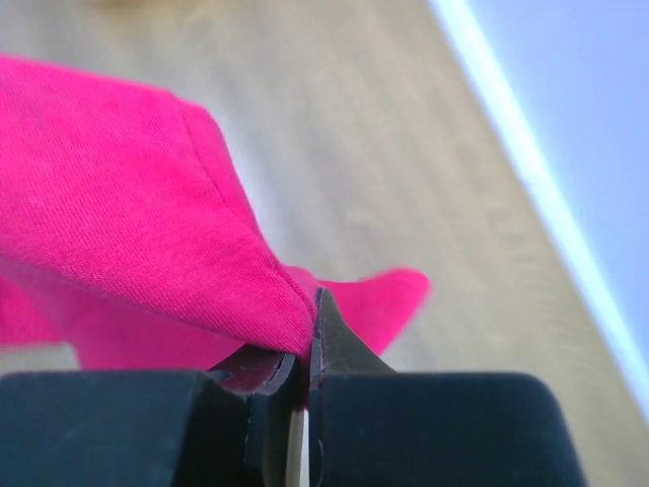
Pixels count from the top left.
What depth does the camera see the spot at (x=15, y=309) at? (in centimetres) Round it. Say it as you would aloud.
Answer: Thirty-five centimetres.
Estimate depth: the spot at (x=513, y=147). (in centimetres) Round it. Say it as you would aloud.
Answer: Fifty-two centimetres.
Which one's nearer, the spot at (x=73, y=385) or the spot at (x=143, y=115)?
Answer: The spot at (x=73, y=385).
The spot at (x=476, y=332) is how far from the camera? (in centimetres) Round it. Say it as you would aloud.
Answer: Forty-six centimetres.
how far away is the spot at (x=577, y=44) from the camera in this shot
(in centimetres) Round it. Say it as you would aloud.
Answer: Forty-two centimetres.
